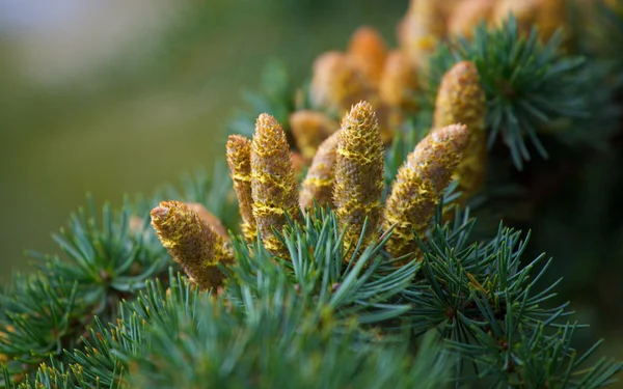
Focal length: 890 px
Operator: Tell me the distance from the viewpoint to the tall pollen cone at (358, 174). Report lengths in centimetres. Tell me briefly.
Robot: Somewhere near 22.7 cm.
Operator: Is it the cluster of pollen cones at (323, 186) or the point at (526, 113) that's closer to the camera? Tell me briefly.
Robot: The cluster of pollen cones at (323, 186).
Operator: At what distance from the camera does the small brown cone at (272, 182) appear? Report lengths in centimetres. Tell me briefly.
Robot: Roughly 22.6 cm from the viewpoint.
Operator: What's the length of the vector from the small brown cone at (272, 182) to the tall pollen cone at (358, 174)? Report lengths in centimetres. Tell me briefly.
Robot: I get 2.2 cm.
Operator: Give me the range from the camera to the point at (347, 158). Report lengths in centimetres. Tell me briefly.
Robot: About 22.7 cm.
